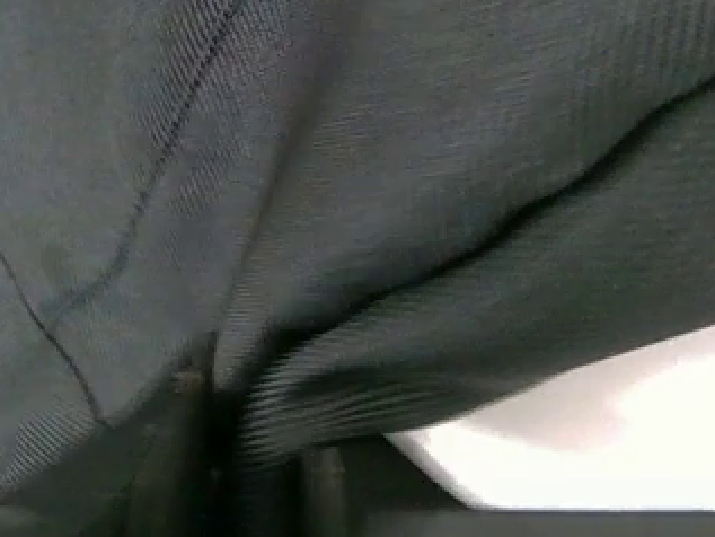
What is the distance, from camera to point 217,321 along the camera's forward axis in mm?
127

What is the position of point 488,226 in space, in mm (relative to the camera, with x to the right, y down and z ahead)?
(15, -5, 102)

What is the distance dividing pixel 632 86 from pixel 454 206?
23 millimetres

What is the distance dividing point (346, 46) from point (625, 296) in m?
0.04

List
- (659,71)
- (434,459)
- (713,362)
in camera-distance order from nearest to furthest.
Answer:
(659,71) → (713,362) → (434,459)

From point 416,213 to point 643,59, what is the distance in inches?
1.15

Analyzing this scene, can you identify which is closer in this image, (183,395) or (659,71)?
(659,71)

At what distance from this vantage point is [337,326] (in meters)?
0.11

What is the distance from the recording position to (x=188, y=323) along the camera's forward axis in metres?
0.14

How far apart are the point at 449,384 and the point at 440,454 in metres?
0.04

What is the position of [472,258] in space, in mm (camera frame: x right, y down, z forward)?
(13, -1, 103)

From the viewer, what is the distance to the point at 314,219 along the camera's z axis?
0.362 ft

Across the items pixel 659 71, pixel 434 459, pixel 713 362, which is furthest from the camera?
pixel 434 459

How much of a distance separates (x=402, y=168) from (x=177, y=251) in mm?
44

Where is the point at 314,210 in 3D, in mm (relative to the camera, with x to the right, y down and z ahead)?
(-5, -7, 111)

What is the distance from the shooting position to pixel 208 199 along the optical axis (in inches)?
4.93

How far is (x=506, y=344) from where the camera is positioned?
103 millimetres

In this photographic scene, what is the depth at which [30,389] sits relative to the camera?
6.43 inches

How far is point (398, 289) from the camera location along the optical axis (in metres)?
0.11

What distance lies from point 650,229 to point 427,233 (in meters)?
0.02

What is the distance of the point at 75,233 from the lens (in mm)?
145

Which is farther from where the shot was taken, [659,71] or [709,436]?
[709,436]
